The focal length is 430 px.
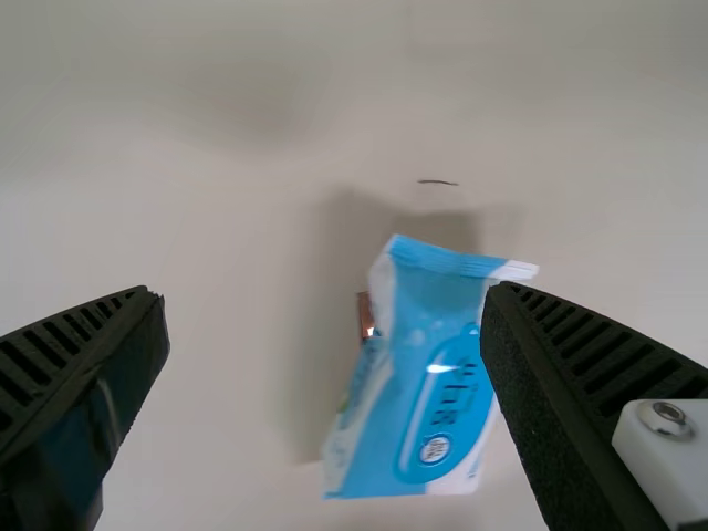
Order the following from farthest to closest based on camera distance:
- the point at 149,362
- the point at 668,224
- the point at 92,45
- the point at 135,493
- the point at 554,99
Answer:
the point at 668,224
the point at 554,99
the point at 135,493
the point at 92,45
the point at 149,362

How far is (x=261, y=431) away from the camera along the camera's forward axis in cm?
23.4

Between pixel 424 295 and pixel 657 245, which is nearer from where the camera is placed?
pixel 424 295

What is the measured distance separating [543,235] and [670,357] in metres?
0.192

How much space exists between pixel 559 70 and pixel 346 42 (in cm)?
12.5

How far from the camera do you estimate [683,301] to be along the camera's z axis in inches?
11.73

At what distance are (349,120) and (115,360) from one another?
6.52 inches

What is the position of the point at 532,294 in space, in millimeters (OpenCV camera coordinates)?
(44, 9, 106)

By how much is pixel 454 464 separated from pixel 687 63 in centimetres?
27.8

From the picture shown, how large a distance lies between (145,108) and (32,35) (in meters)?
0.050

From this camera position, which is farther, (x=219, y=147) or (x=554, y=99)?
(x=554, y=99)

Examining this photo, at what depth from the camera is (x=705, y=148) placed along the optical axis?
0.920 feet

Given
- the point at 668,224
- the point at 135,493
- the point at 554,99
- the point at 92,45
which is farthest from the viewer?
the point at 668,224

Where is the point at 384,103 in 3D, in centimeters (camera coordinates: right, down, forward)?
(1.6, -8.0, 22.1)

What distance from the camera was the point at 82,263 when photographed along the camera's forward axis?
198mm

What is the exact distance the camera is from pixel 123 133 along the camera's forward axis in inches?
7.60

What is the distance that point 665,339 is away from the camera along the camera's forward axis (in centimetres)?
30.0

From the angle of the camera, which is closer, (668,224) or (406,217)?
(406,217)

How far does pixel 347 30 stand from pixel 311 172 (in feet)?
0.234

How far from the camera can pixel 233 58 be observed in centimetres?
20.0

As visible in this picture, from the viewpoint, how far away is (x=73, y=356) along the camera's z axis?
0.275ft

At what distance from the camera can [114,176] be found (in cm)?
19.5

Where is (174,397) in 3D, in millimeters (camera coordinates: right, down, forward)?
(-92, 71, 218)
